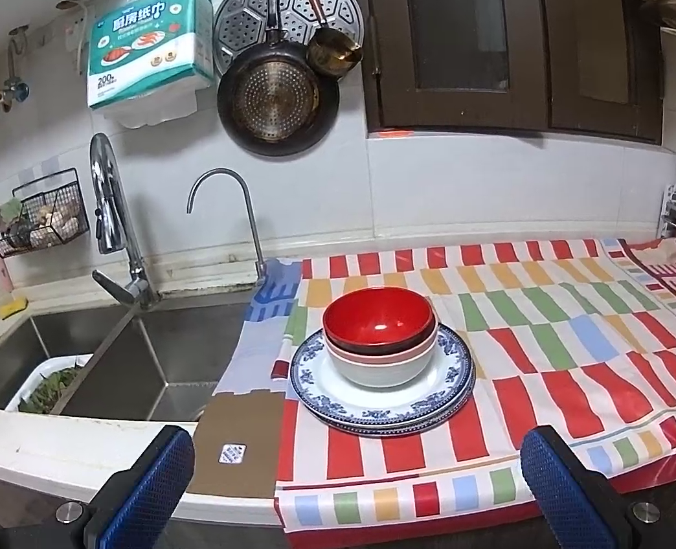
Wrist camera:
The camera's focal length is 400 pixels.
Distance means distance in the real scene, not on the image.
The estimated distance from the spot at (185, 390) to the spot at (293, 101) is 61.9 cm.
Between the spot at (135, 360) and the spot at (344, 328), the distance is 51.0 cm.
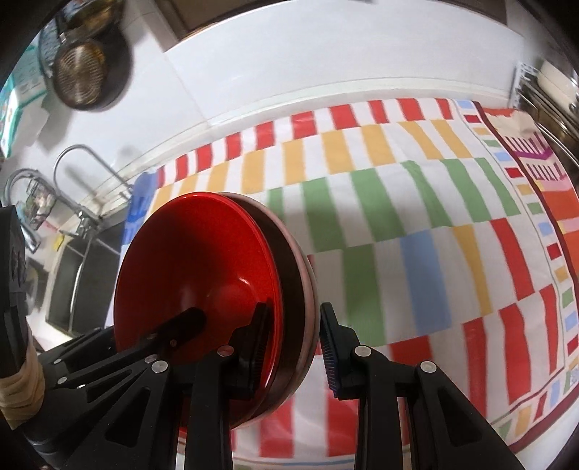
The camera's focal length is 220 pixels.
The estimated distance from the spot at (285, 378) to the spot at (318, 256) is 16.8 cm.
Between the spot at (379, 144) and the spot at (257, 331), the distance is 31.3 cm.
